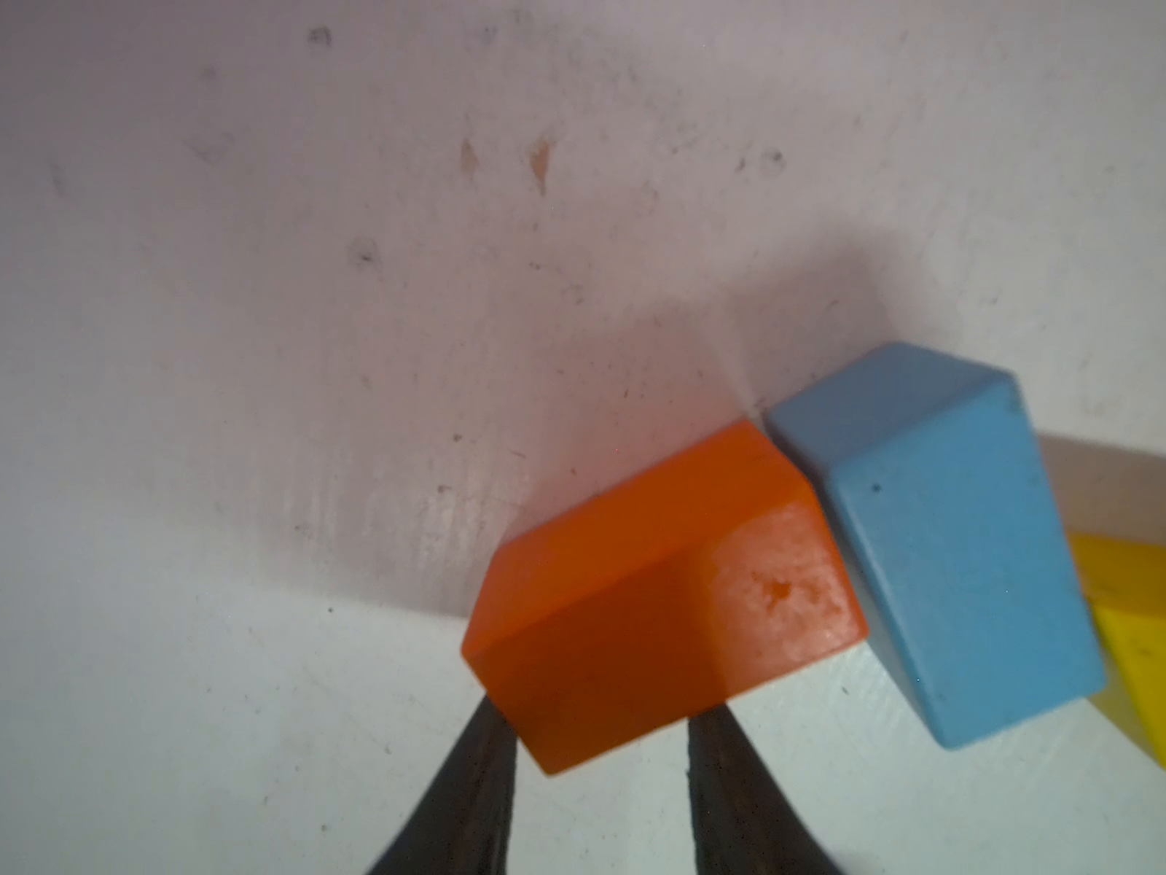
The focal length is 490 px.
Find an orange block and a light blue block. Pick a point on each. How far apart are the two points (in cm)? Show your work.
Orange block: at (651, 577), depth ≈ 7.4 cm
Light blue block: at (956, 545), depth ≈ 7.3 cm
Gap across the image ≈ 4.6 cm
Depth gap = 7.4 − 7.3 = 0.1 cm
Straight-line distance = √(gap across the image² + depth gap²) = √(4.6² + 0.1²) = 4.6 cm
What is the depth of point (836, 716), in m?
0.119
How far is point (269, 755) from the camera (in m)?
0.123
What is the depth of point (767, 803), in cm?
6.5
